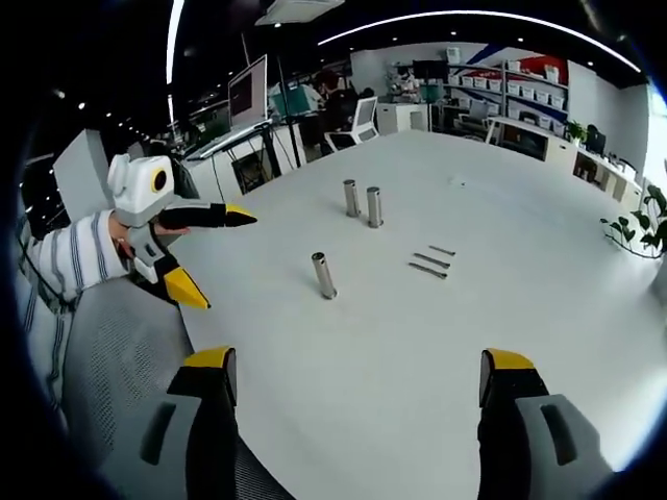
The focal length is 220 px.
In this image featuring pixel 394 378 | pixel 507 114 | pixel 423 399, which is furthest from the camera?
pixel 507 114

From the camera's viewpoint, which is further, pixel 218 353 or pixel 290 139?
pixel 290 139

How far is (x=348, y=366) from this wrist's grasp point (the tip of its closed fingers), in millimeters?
80

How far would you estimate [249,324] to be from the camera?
0.791ft

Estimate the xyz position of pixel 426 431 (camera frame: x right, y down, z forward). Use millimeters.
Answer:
(67, 148, 131)

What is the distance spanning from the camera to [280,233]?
0.379 metres

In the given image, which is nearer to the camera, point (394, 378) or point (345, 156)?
point (394, 378)

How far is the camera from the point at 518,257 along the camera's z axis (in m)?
0.256

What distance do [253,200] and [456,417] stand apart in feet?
1.908

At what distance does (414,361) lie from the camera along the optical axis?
0.185 m

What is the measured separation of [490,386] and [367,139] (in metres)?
2.284

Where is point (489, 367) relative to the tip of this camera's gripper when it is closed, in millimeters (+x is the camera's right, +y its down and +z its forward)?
(64, -8, -47)

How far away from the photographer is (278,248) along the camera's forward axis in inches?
13.67

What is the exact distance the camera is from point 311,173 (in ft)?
1.973

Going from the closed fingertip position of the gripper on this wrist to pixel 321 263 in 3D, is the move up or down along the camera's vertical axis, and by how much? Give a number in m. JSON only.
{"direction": "up", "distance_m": 0.053}

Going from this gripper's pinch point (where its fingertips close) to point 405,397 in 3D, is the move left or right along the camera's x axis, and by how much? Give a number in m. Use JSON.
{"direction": "right", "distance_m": 0.049}

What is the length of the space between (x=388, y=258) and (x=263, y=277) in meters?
0.179

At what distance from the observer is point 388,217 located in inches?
14.68

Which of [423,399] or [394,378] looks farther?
[394,378]

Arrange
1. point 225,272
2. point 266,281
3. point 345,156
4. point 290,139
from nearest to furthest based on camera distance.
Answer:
point 266,281 → point 225,272 → point 345,156 → point 290,139

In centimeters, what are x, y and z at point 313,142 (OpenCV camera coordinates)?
(-42.6, -145.6, 256.8)

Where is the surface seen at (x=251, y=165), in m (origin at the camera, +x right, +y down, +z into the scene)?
(-1.090, -1.035, 2.231)

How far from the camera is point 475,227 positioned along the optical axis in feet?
1.059

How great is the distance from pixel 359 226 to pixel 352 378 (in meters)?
0.244

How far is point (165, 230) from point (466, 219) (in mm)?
452

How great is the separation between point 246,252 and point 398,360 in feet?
0.969

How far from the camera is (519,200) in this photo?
37.6 cm
